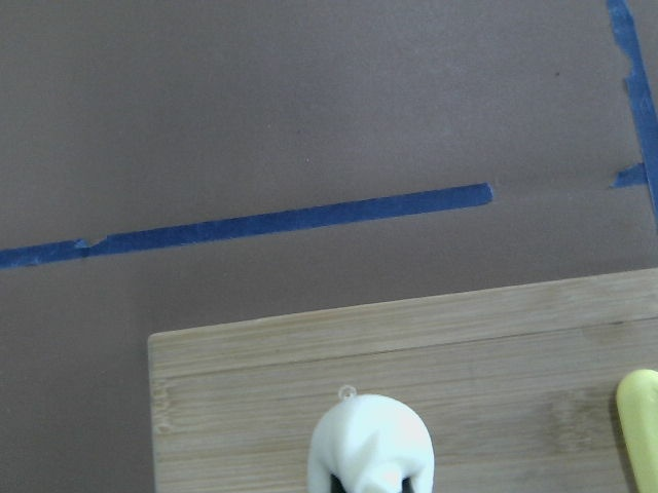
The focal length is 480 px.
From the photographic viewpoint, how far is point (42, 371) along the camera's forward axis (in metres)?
0.23

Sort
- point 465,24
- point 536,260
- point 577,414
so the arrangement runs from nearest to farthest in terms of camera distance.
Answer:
1. point 577,414
2. point 536,260
3. point 465,24

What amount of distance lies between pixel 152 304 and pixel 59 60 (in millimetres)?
145

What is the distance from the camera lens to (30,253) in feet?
0.79

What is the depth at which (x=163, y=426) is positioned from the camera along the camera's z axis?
0.663 feet

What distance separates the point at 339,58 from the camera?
9.35 inches

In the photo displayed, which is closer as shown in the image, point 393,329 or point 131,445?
point 393,329

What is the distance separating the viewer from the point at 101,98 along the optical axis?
0.25 m

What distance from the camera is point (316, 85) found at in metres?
0.24

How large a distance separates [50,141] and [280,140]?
123 mm

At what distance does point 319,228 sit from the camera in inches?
8.85

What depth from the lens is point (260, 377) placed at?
0.659ft

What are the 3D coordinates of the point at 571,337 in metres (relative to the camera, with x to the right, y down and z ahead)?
(0.096, 0.037, 0.189)

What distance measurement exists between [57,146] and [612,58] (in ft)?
0.91

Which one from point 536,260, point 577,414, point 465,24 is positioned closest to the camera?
point 577,414

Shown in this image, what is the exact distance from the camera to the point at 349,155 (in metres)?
0.23

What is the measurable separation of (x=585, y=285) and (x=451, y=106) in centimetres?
10.0

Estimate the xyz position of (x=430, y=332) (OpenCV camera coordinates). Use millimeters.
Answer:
(41, 36, 196)

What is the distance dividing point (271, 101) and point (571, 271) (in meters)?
0.16

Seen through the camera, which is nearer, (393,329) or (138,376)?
(393,329)

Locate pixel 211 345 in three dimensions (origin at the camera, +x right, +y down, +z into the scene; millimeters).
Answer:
(-52, 44, 206)

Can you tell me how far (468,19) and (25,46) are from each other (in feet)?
0.78

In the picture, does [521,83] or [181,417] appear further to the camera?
[521,83]
